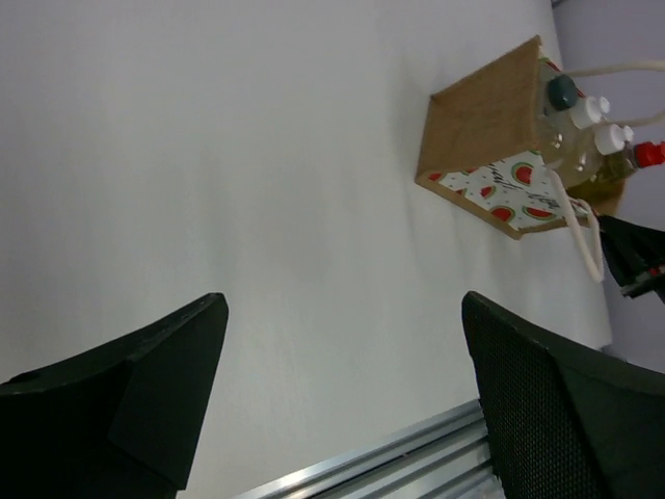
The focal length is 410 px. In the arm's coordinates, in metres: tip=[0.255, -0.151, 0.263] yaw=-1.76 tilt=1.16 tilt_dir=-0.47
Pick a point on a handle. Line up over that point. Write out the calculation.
Handle: pixel (594, 269)
Spot straight below the gripper: (190, 320)
Gap right in the picture ≈ 0.330 m
Gap up in the picture ≈ 0.049 m
Picture right, in the arm's axes = (cos(yaw), sin(yaw)) = (cos(-1.76), sin(-1.76)) = (-0.188, -0.982)
Picture up, in the arm's axes = (-sin(yaw), cos(yaw)) = (0.982, -0.188)
Move = gap right × picture right + gap up × picture up = 0.330 × (-0.188, -0.982) + 0.049 × (0.982, -0.188) = (-0.014, -0.333) m
New position = tip + move = (0.255, -0.151) + (-0.014, -0.333) = (0.241, -0.484) m
Length of the move = √((-0.014)² + (-0.333)²) = 0.333 m
Lined up before moving (within 0.02 m)? 0.333 ≥ 0.02, so no
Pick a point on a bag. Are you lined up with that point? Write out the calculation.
Bag: pixel (479, 161)
Spot straight below the gripper: (190, 320)
Gap right in the picture ≈ 0.274 m
Gap up in the picture ≈ 0.176 m
Picture right, in the arm's axes = (cos(yaw), sin(yaw)) = (cos(-1.76), sin(-1.76)) = (-0.188, -0.982)
Picture up, in the arm's axes = (-sin(yaw), cos(yaw)) = (0.982, -0.188)
Move = gap right × picture right + gap up × picture up = 0.274 × (-0.188, -0.982) + 0.176 × (0.982, -0.188) = (0.121, -0.302) m
New position = tip + move = (0.255, -0.151) + (0.121, -0.302) = (0.376, -0.453) m
Length of the move = √(0.121² + (-0.302)²) = 0.325 m
Lined up (within 0.02 m)? 0.325 ≥ 0.02, so no
